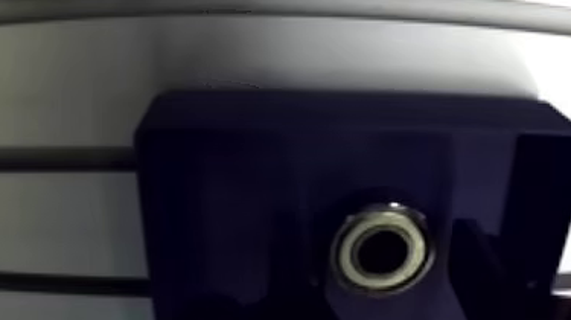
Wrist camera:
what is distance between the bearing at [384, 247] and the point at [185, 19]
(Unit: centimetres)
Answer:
Roughly 9.2 cm in a straight line.
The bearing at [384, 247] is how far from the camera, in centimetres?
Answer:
It's roughly 18.1 cm from the lens.
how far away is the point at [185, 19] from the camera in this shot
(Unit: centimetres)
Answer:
About 16.4 cm from the camera.
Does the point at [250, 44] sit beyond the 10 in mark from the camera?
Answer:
No
